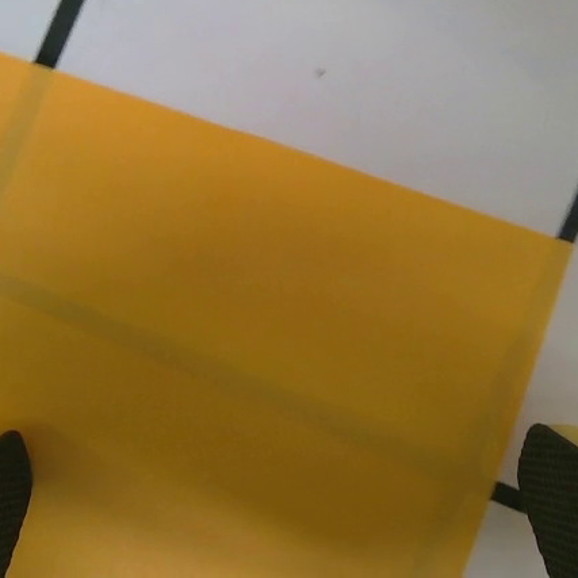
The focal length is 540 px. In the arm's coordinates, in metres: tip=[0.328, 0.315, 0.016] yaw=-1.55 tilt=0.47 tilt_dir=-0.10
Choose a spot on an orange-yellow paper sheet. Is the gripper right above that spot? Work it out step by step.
Orange-yellow paper sheet: pixel (257, 351)
Going straight down, the gripper lands at: (271, 444)
Offset right in the picture ≈ -0.002 m
Offset up in the picture ≈ 0.018 m
Picture right, in the arm's axes = (cos(yaw), sin(yaw)) = (cos(-1.55), sin(-1.55)) = (0.021, -1.000)
Picture up, in the arm's axes = (-sin(yaw), cos(yaw)) = (1.000, 0.021)
Move = offset right × picture right + offset up × picture up = -0.002 × (0.021, -1.000) + 0.018 × (1.000, 0.021) = (0.018, 0.002) m
Goal = tip + move = (0.328, 0.315) + (0.018, 0.002) = (0.346, 0.317) m
Length of the move = √(0.018² + 0.002²) = 0.018 m
Lined up (within 0.02 m)? 0.018 < 0.02, so yes
